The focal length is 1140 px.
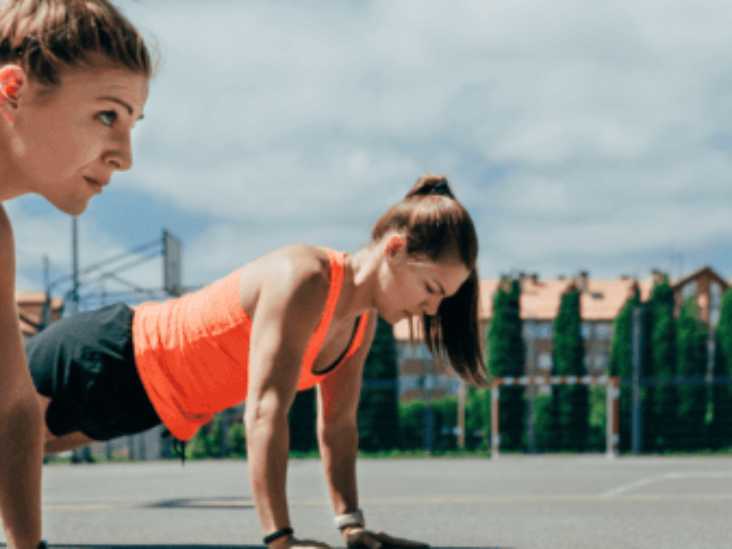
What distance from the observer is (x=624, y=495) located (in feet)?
25.8

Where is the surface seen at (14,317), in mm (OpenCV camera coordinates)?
(-783, 97, 2496)

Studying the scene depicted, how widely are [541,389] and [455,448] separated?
682 cm

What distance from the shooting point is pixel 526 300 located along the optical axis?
76.8 meters

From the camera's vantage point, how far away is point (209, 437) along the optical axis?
3037 centimetres

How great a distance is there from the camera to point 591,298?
264 feet

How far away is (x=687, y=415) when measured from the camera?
33006 mm

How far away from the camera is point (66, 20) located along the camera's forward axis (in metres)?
2.09

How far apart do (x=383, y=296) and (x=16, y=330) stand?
1.44 metres

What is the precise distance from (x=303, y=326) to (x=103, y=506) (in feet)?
12.2

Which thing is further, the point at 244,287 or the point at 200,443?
the point at 200,443

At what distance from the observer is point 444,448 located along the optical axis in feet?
105

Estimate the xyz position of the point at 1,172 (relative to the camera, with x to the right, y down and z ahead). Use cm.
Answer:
(-71, -20, 218)

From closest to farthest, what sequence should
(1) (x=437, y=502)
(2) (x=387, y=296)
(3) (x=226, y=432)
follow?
1. (2) (x=387, y=296)
2. (1) (x=437, y=502)
3. (3) (x=226, y=432)

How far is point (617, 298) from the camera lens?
8100 centimetres

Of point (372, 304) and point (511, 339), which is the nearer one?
point (372, 304)

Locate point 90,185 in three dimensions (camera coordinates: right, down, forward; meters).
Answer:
(-0.54, -0.17, 2.19)

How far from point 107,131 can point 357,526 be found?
84.6 inches

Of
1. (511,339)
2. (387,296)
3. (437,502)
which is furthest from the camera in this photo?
(511,339)

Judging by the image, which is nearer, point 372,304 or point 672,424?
point 372,304

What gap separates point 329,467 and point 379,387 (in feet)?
97.8

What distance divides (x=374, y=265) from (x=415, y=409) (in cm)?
3348

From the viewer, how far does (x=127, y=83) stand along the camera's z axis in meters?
2.14
